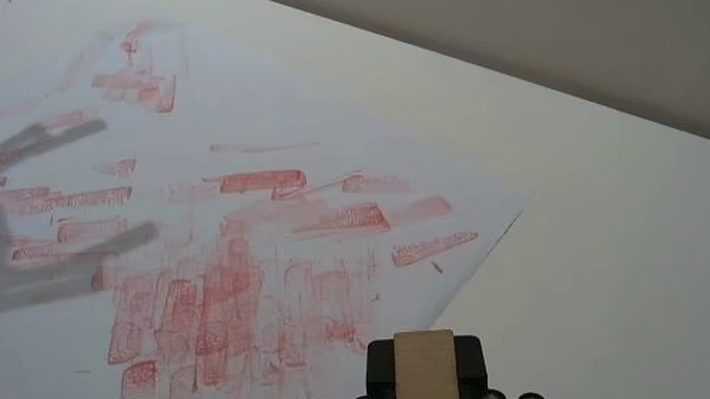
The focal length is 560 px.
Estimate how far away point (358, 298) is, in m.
0.247
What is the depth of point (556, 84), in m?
0.342
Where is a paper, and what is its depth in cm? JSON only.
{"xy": [193, 235], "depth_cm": 26.8}
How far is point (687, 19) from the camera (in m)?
0.276
